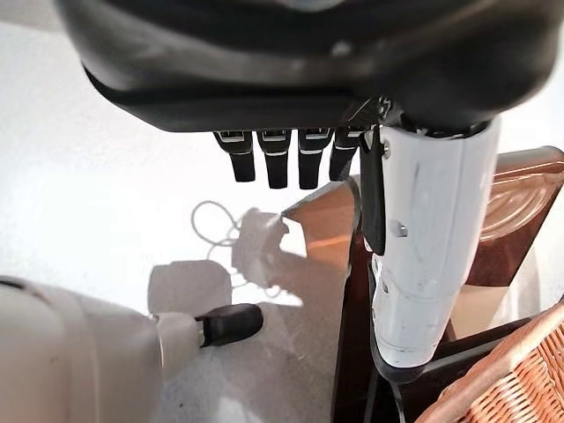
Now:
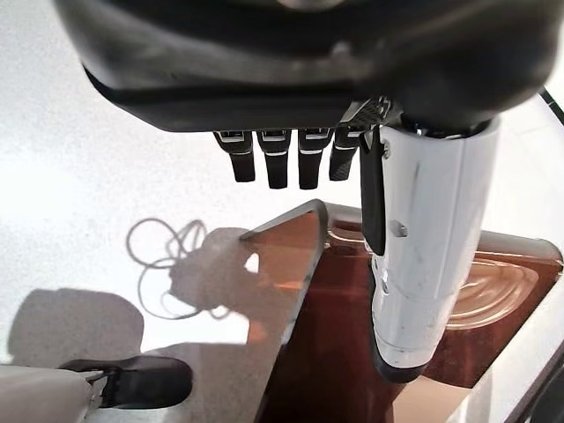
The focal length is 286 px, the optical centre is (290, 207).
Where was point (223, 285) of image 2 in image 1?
[278, 253]
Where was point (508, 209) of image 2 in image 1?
[528, 108]
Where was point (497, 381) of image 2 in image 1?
[540, 272]
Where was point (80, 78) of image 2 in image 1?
[102, 113]
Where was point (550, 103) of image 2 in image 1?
out of view
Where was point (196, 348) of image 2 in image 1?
[273, 307]
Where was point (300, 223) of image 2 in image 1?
[334, 193]
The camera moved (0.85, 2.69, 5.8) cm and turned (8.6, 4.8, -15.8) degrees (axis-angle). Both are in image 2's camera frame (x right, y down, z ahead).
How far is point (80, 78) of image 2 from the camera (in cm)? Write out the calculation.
Same point in image 1: (102, 113)
Lens distortion: small
Corrected for the turn = (102, 113) rotated by (-8.6, -4.8, 15.8) degrees = (105, 104)
Disparity in y = 104 - 78 = 26 px
Pixels from centre = 104 - 207 = -103 px
Depth = (focal length * move down - pixels from centre * move ahead) / disparity = (286 * 2.69 - (-103) * 5.8) / 26 = (769.34 - (-597.4)) / 26 = 1366.74 / 26 = 52.6 cm
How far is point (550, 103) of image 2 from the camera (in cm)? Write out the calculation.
Same point in image 1: out of view, so can't triangulate
Depth ~ 119.8 cm
